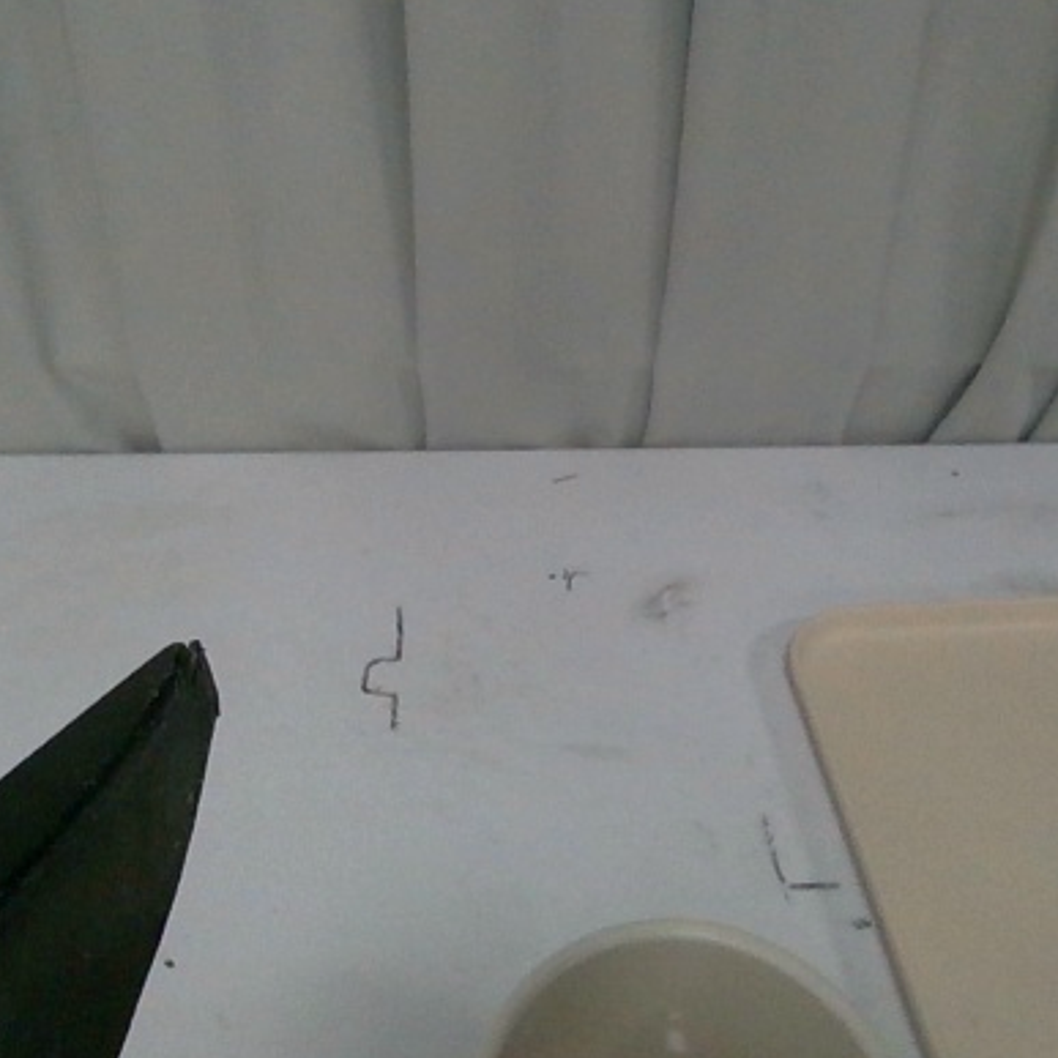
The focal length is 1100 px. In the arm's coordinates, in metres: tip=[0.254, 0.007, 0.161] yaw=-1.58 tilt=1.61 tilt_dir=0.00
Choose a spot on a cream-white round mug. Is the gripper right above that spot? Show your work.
Cream-white round mug: at (744, 996)
Going straight down, the gripper lands: below the picture
Gap right in the picture ≈ 0.052 m
Gap up in the picture ≈ 0.106 m
Picture right, in the arm's axes = (cos(yaw), sin(yaw)) = (cos(-1.58), sin(-1.58)) = (-0.009, -1.000)
Picture up, in the arm's axes = (-sin(yaw), cos(yaw)) = (1.000, -0.009)
Move = gap right * picture right + gap up * picture up = 0.052 * (-0.009, -1.000) + 0.106 * (1.000, -0.009) = (0.106, -0.053) m
Goal = tip + move = (0.254, 0.007) + (0.106, -0.053) = (0.360, -0.046) m
Distance to move = sqrt(0.106^2 + (-0.053)^2) = 0.119 m
Lined up (within 0.02 m)? 0.119 >= 0.02, so no
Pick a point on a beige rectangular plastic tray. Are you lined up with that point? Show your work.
Beige rectangular plastic tray: at (952, 709)
Going straight down, the gripper lands: below the picture
Gap right in the picture ≈ 0.164 m
Gap up in the picture ≈ 0.253 m
Picture right, in the arm's axes = (cos(yaw), sin(yaw)) = (cos(-1.58), sin(-1.58)) = (-0.009, -1.000)
Picture up, in the arm's axes = (-sin(yaw), cos(yaw)) = (1.000, -0.009)
Move = gap right * picture right + gap up * picture up = 0.164 * (-0.009, -1.000) + 0.253 * (1.000, -0.009) = (0.252, -0.166) m
Goal = tip + move = (0.254, 0.007) + (0.252, -0.166) = (0.506, -0.159) m
Distance to move = sqrt(0.252^2 + (-0.166)^2) = 0.302 m
Lined up (within 0.02 m)? 0.302 >= 0.02, so no
